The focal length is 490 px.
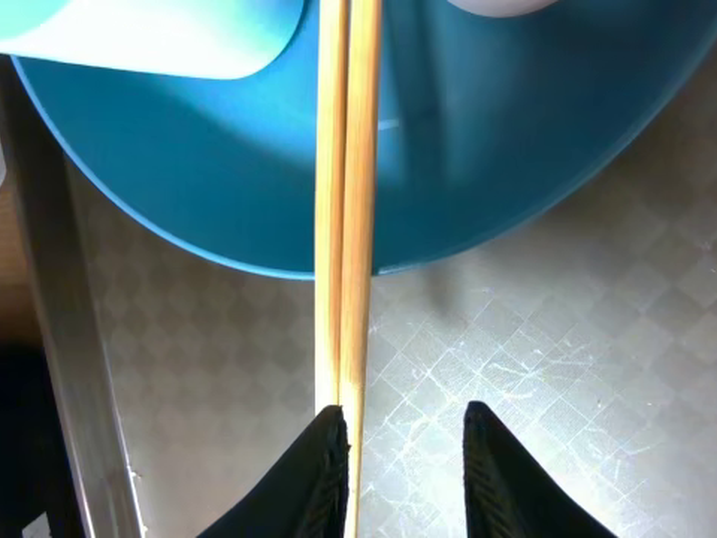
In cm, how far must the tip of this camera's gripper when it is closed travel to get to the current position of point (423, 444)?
8.8

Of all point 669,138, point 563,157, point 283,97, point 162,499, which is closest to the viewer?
point 563,157

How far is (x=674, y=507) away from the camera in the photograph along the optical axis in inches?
5.83

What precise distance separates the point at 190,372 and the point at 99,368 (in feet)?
0.159

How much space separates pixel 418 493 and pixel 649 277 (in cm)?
11.1

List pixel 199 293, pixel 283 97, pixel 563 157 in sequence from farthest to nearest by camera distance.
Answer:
pixel 199 293, pixel 283 97, pixel 563 157

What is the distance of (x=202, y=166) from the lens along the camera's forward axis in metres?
0.160

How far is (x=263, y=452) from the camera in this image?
0.200 meters

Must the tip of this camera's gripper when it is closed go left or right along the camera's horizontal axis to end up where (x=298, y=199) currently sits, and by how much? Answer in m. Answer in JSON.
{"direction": "left", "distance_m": 0.026}

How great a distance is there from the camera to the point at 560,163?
0.107 metres

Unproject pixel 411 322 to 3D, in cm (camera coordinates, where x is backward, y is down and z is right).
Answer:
(-17.0, 1.9, 1.9)

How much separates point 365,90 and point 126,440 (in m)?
0.195

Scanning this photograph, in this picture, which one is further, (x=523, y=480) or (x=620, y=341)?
(x=620, y=341)

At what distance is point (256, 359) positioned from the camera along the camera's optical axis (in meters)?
0.194

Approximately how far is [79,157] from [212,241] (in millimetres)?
48

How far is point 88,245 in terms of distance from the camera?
215 millimetres

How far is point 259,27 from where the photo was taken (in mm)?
141

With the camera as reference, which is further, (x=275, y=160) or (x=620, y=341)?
(x=275, y=160)

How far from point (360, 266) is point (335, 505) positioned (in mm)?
49

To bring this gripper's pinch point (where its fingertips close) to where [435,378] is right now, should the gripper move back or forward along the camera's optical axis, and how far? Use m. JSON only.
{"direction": "forward", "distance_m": 0.075}

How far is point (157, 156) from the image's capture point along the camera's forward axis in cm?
15.6

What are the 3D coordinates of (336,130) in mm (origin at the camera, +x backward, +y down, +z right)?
(-114, -32, -5)

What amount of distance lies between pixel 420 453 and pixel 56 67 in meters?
0.173

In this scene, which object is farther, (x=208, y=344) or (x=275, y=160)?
(x=208, y=344)

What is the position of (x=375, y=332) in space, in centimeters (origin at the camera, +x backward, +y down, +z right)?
(-17.5, 2.3, 0.7)

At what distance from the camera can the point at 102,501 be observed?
0.737ft

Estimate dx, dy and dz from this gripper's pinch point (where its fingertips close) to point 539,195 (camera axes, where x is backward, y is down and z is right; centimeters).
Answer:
(-1.0, -5.1, 3.3)
